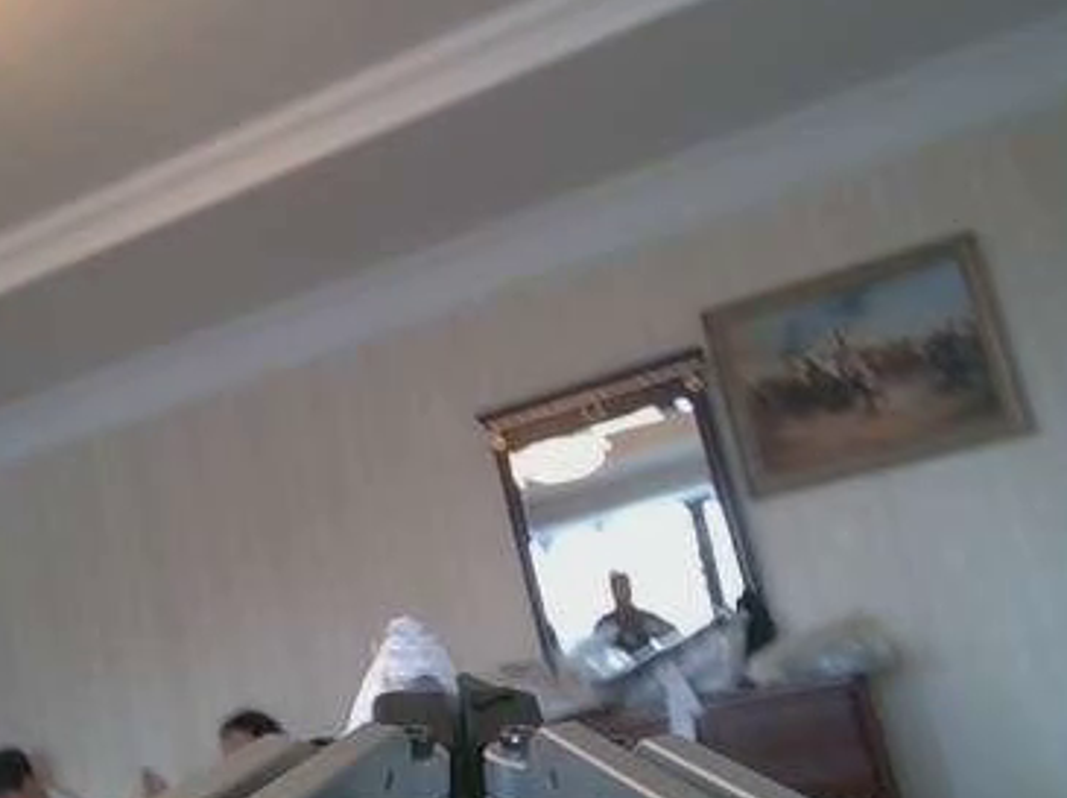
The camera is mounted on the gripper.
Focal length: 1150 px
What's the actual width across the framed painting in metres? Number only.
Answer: 0.80
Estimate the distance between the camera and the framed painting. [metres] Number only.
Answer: 3.43
